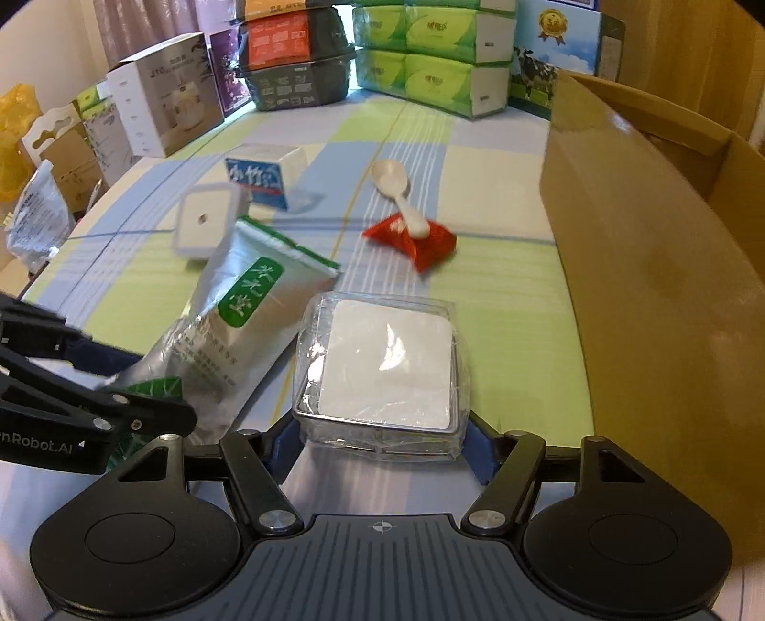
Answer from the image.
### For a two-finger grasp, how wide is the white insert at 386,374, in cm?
about 4.8 centimeters

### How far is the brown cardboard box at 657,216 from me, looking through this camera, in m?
about 0.108 meters

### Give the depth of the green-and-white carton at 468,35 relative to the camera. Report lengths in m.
about 0.330 meters

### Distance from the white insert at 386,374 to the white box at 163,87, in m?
about 0.552 meters

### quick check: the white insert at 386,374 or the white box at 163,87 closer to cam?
the white insert

